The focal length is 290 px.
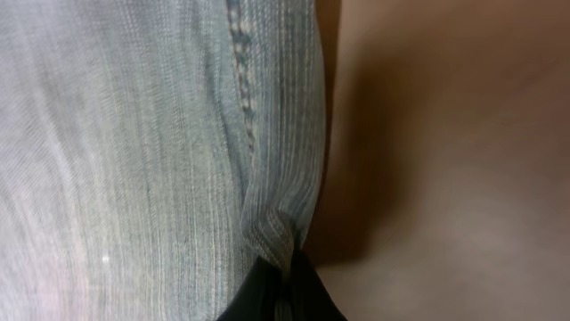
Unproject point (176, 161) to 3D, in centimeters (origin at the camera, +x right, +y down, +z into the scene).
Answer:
(-4.4, 0.1, 11.9)

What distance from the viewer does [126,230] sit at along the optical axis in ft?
0.432

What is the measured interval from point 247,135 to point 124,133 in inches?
2.30

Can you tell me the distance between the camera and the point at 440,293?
89mm

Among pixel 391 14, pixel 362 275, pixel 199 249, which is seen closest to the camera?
pixel 391 14

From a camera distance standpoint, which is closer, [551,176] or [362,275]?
[551,176]

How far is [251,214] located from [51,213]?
105mm

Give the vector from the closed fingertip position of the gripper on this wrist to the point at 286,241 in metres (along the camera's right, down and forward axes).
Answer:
(0.002, -0.006, 0.007)

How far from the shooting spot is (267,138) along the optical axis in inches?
4.14

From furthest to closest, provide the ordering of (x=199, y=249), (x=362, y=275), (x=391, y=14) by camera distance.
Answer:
1. (x=199, y=249)
2. (x=362, y=275)
3. (x=391, y=14)

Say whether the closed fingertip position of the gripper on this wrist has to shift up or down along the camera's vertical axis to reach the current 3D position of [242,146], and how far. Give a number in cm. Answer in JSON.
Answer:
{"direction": "up", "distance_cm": 4.0}

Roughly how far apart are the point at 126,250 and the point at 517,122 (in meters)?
0.154

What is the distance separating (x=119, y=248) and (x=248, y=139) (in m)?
0.084

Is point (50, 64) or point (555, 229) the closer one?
point (555, 229)

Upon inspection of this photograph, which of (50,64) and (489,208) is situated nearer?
(489,208)

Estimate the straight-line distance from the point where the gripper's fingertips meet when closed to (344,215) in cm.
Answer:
2.6

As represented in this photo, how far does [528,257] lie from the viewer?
0.080 meters

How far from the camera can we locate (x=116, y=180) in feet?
0.426

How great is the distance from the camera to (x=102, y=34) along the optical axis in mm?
117

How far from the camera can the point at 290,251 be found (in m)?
0.090

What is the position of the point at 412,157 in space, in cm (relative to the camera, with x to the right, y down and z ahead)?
(3.7, -0.1, 8.3)

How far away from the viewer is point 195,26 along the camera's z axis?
0.107 metres

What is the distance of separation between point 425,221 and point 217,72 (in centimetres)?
8.6

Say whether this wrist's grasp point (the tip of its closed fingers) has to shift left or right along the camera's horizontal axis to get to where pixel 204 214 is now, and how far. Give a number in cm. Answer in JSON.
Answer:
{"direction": "left", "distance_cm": 3.2}

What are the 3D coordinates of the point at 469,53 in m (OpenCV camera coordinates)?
(0.047, -0.027, 0.072)

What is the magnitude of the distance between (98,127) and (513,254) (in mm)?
160

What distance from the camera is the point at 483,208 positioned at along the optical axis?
0.080m
